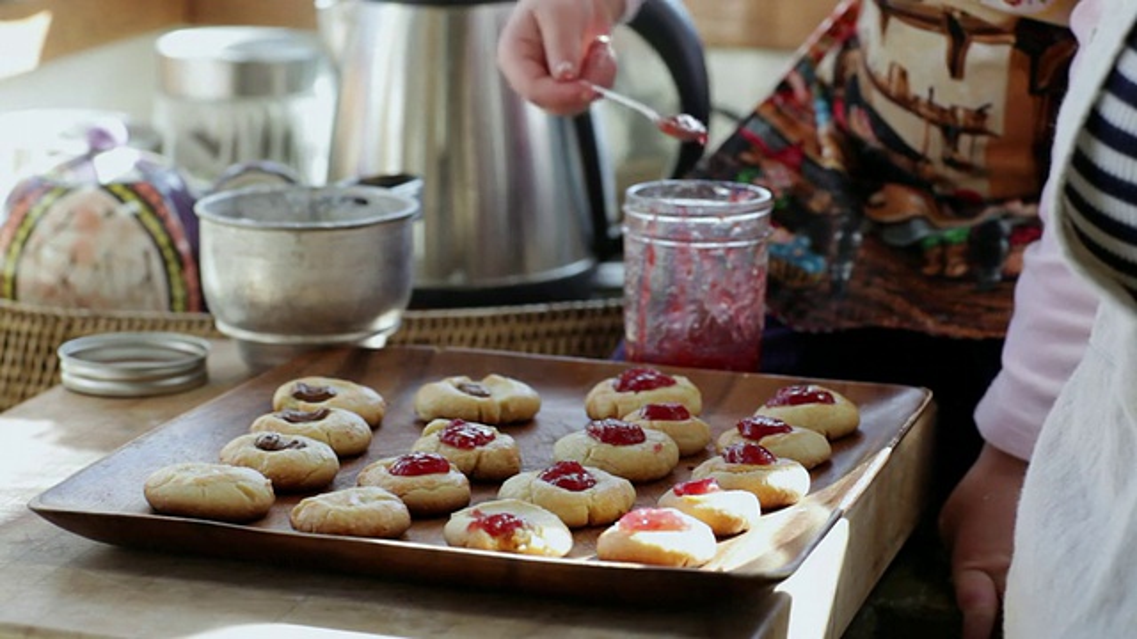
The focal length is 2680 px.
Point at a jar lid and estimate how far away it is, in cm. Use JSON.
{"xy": [237, 63], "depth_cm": 186.7}
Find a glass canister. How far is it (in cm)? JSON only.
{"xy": [695, 272], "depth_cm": 146.5}
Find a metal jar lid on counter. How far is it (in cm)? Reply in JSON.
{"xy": [134, 364], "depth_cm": 148.2}
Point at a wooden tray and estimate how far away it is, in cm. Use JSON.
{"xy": [427, 552], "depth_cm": 115.3}
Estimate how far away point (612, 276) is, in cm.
182.0
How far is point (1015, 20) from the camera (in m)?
1.488
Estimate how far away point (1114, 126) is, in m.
1.041
